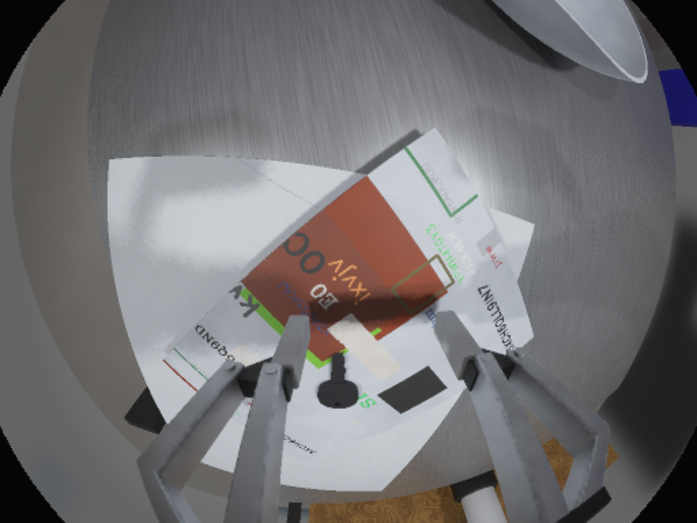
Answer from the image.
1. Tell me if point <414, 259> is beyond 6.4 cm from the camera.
yes
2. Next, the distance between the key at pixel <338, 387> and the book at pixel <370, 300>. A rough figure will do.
6 cm
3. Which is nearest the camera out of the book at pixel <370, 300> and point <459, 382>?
the book at pixel <370, 300>
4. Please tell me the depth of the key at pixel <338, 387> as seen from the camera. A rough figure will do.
13 cm
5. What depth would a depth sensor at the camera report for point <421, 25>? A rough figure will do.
8 cm
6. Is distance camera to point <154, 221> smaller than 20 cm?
yes
